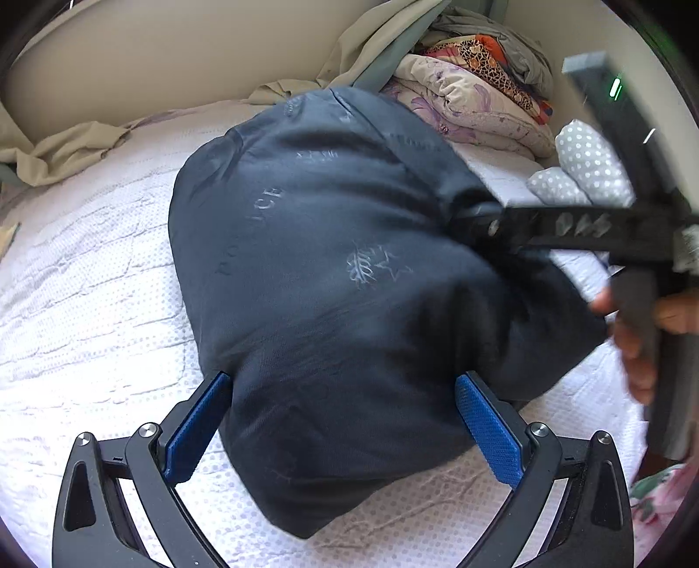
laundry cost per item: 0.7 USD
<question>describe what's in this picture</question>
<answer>A dark bundled garment lies on a white textured bed cover, with a blue-padded gripper in front, a hand holding a black device at the right, and folded bedding behind.</answer>
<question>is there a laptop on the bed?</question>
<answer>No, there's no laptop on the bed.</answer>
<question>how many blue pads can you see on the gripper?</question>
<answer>There are two blue pads.</answer>
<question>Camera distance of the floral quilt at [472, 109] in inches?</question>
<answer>The depth is 17.1 in.</answer>
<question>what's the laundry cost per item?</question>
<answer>It's 0.7 USD per item.</answer>
